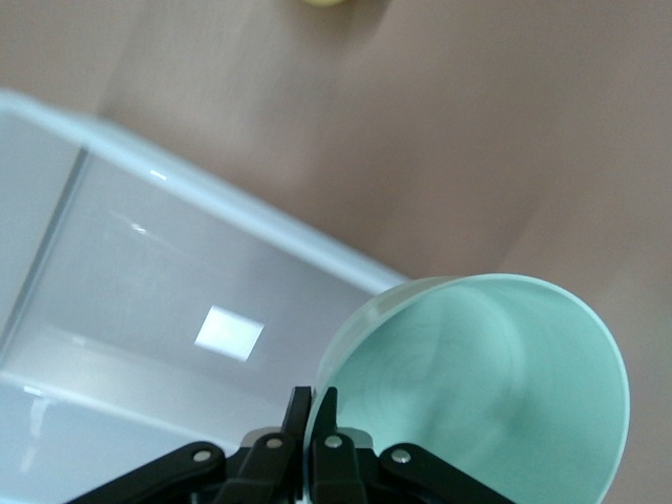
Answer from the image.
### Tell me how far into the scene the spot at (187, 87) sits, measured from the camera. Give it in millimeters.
Roughly 274 mm.

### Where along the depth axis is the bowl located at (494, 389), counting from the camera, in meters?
Roughly 0.205 m.

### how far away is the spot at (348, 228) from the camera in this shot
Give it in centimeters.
Roughly 32.5 cm.

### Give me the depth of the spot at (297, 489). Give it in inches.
Roughly 4.8 in.

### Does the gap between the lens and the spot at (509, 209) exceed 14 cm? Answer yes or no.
Yes.

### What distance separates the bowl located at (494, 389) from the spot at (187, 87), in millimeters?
Roughly 266 mm.

